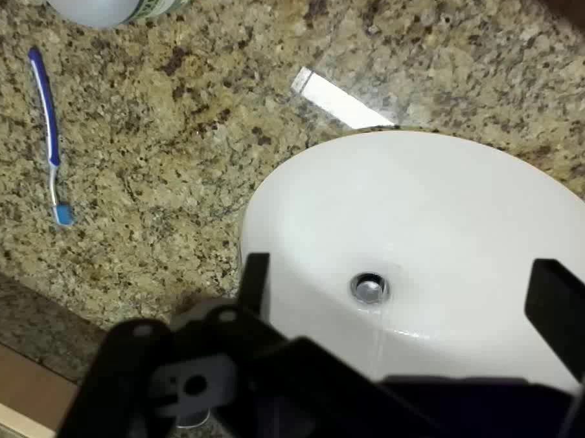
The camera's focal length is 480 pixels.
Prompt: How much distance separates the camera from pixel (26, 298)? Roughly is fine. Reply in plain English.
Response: The photo places pixel (26, 298) at a depth of 25 inches.

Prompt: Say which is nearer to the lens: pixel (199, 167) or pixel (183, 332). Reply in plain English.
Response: For pixel (199, 167) versus pixel (183, 332), closer to the camera is pixel (183, 332).

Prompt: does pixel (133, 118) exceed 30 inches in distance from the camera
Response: No

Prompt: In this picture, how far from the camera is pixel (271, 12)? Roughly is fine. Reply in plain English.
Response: From the viewpoint of this photo, pixel (271, 12) is 16 inches away.

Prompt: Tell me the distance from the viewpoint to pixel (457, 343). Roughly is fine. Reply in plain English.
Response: From the viewpoint of this photo, pixel (457, 343) is 21 inches away.

